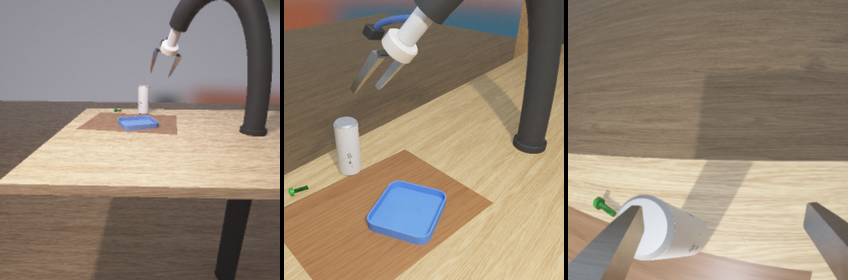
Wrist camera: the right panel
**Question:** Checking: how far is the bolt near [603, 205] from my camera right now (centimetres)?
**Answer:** 31.5 cm

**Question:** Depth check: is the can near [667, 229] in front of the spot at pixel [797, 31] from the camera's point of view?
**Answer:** yes

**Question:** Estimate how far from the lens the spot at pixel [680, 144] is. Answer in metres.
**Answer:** 1.169 m

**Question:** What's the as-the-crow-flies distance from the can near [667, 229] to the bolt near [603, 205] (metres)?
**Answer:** 0.196 m

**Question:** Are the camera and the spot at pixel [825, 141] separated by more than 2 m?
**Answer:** no

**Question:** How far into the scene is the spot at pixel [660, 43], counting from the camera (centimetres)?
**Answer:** 153.7 cm

